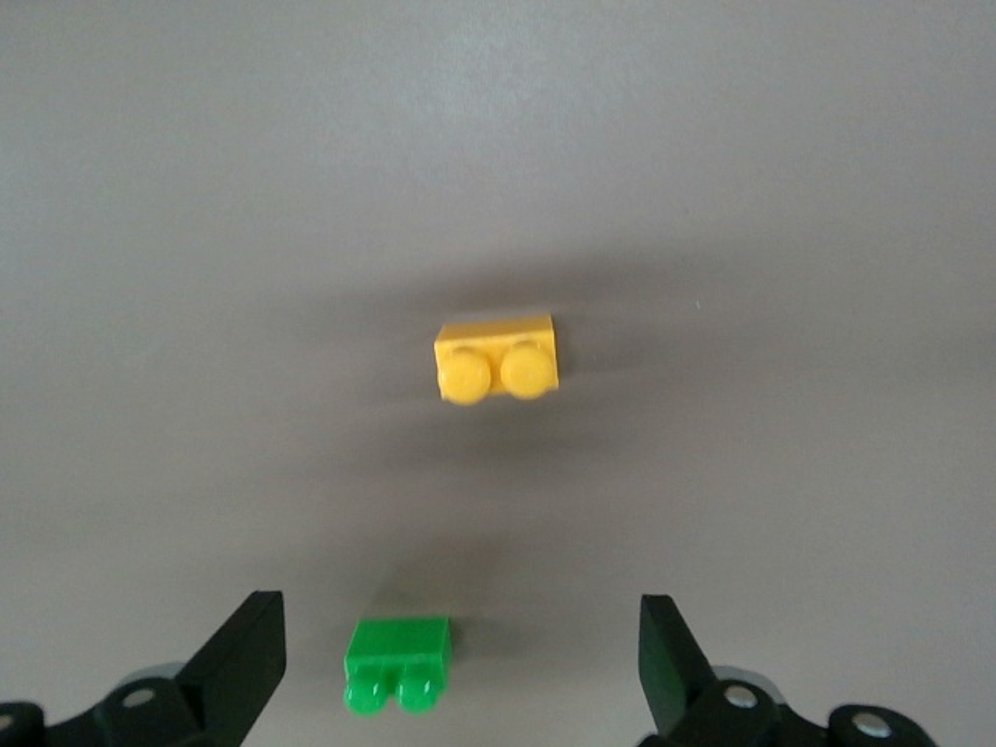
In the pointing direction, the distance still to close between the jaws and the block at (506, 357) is 146 mm.
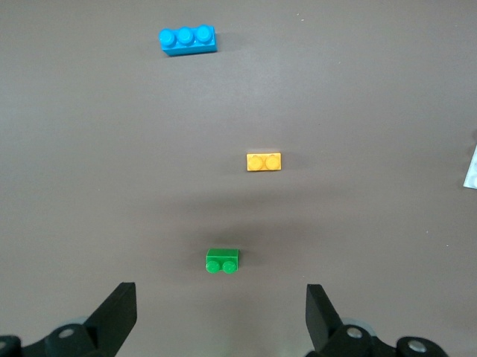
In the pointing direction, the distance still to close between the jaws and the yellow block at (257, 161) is 368 mm.
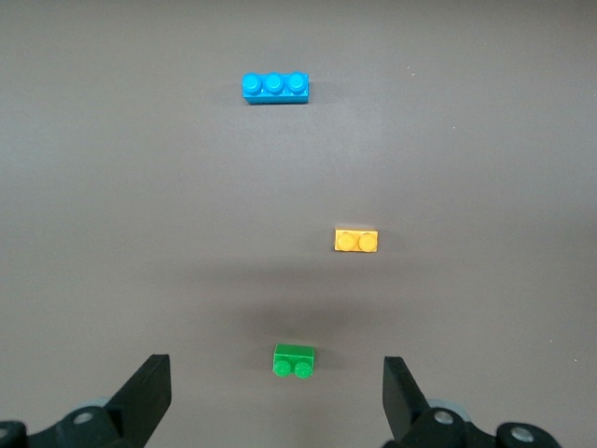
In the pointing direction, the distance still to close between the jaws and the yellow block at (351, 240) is 372 mm.
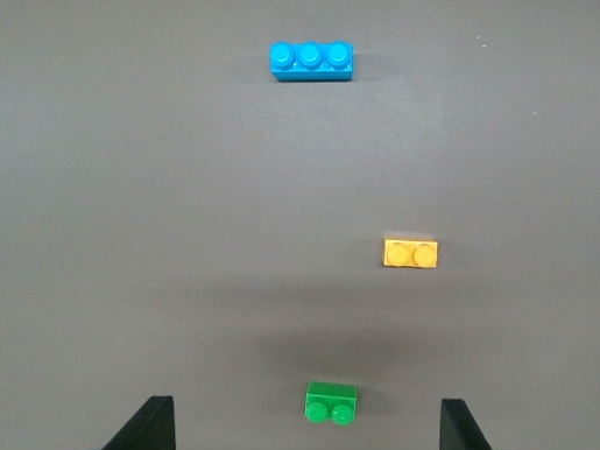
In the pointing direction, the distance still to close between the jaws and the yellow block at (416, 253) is 369 mm.
